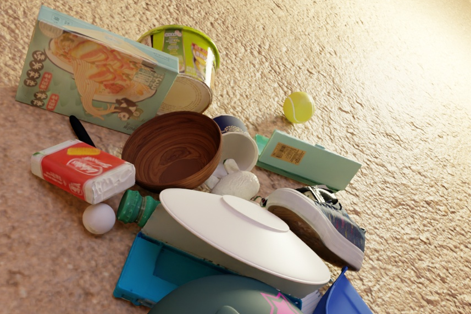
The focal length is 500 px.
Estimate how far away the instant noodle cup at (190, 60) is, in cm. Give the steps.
Endpoints: (178, 25), (178, 111)
Physical span: about 14.1 cm
Span in pixels = 111 - 25 = 86 px
Depth = focal length * physical span / span in pixels = 500 * 14.1 / 86 = 82.0 cm
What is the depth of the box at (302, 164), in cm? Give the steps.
Endpoints: (255, 139), (353, 176)
Physical span: about 19.1 cm
Span in pixels = sqrt((353 - 255)^2 + (176 - 139)^2) = 105 px
Depth = focal length * physical span / span in pixels = 500 * 19.1 / 105 = 91.0 cm
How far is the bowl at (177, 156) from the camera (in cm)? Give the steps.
Endpoints: (122, 151), (221, 151)
Physical span: about 14.5 cm
Span in pixels = 221 - 122 = 99 px
Depth = focal length * physical span / span in pixels = 500 * 14.5 / 99 = 73.2 cm
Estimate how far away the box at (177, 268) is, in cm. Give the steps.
Endpoints: (127, 255), (309, 313)
Physical span: about 23.7 cm
Span in pixels = sqrt((309 - 127)^2 + (313 - 255)^2) = 191 px
Depth = focal length * physical span / span in pixels = 500 * 23.7 / 191 = 62.0 cm
